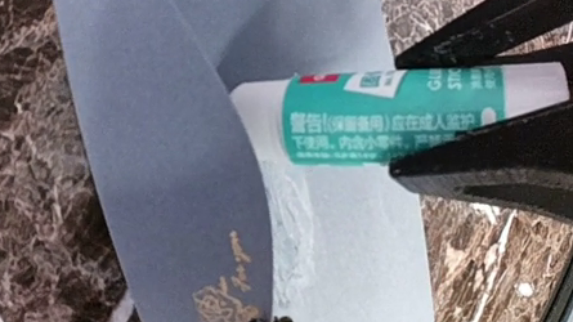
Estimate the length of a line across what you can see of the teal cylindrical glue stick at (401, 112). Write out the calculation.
True size ≈ 1.9 cm
Endpoints: (398, 71), (404, 154)
Size in the image = √((404 - 398)² + (154 - 71)²) = 83 px
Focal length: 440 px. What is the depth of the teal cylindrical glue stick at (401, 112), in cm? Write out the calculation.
Depth = focal length × true size / size in the image = 440 × 1.9 / 83 = 10.1 cm
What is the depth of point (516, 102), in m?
0.080
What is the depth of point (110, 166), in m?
0.105
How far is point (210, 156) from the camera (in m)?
0.102
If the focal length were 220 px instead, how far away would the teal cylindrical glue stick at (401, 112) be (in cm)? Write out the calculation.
Depth = focal length × true size / size in the image = 220 × 1.9 / 83 = 5.0 cm
